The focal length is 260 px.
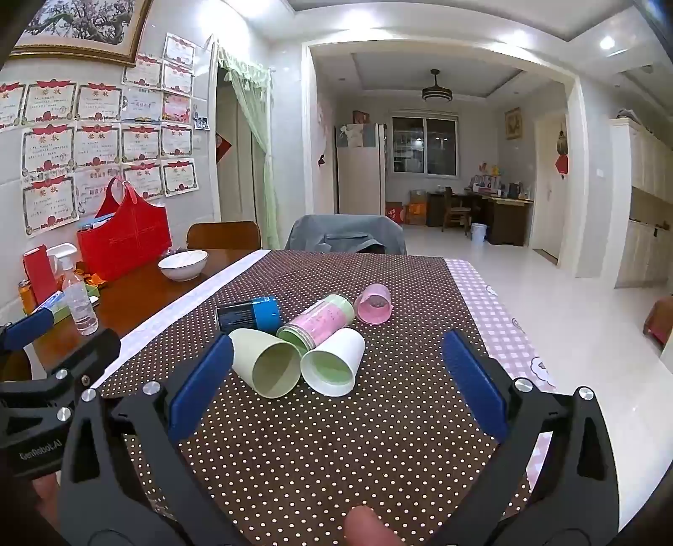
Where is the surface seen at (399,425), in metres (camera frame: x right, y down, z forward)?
(0.073, 0.195, 0.255)

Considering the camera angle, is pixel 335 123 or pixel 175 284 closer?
pixel 175 284

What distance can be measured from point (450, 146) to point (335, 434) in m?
5.40

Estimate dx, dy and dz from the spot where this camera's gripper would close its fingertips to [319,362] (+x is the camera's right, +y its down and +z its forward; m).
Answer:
(-0.025, 0.101, 0.201)

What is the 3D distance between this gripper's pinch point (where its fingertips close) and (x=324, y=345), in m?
0.20

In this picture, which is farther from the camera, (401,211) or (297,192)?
(401,211)

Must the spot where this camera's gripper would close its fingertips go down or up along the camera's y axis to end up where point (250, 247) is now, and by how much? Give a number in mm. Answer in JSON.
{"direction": "up", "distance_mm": 93}

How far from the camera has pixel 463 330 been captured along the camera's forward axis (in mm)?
423

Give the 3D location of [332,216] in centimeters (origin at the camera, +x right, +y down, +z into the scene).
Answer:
(-2.0, -19.7, 115.2)

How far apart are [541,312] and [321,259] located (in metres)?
2.03

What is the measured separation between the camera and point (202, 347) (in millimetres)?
396

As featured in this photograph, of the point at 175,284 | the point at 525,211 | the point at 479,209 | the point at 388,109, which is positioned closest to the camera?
the point at 175,284

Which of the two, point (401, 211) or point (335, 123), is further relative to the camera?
point (401, 211)

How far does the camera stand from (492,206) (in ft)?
11.35

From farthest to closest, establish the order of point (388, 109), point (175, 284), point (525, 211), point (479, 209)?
point (388, 109) → point (479, 209) → point (525, 211) → point (175, 284)

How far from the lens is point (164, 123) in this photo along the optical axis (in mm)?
1043

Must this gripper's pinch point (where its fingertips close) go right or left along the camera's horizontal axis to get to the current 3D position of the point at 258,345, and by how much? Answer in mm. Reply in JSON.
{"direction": "left", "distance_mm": 97}

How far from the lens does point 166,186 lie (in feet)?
3.80

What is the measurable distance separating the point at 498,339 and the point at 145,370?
2.021ft

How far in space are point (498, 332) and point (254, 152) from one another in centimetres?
254.3

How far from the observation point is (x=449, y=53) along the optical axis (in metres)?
1.93

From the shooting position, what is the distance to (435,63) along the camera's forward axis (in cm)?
270.9

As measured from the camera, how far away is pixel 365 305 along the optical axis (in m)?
0.48

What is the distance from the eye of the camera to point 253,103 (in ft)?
6.23

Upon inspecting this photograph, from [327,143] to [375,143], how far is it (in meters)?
0.90

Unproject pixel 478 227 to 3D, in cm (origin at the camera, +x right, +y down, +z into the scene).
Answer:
(212.9, -49.3, 350.6)

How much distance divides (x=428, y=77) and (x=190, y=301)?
4550 mm
